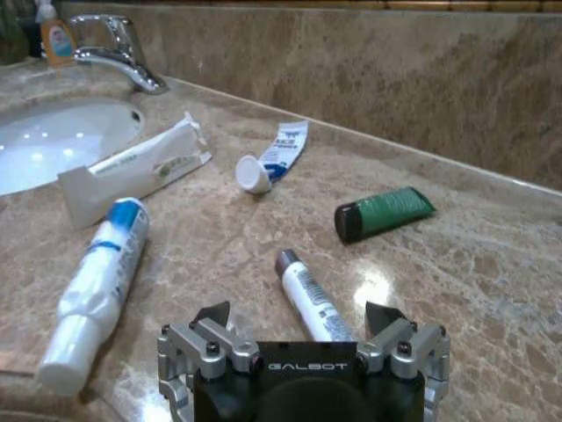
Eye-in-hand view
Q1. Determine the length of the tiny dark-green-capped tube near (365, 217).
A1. Roughly 9.5 cm.

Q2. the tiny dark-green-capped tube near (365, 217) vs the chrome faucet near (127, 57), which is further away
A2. That would be the chrome faucet.

